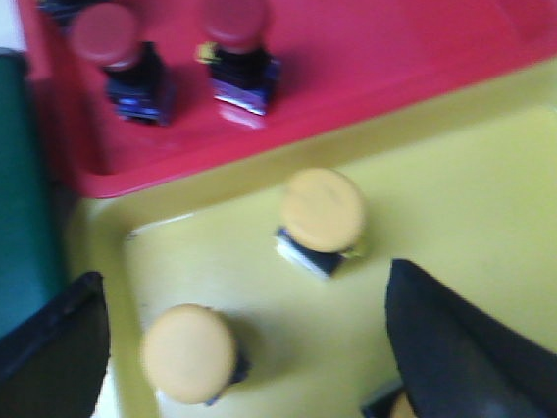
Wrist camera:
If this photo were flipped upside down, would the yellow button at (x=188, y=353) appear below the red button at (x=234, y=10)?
no
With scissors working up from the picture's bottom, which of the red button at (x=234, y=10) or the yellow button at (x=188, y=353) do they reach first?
the yellow button
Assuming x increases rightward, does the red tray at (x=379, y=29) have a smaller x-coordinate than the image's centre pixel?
no
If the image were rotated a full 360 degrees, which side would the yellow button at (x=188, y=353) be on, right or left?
left
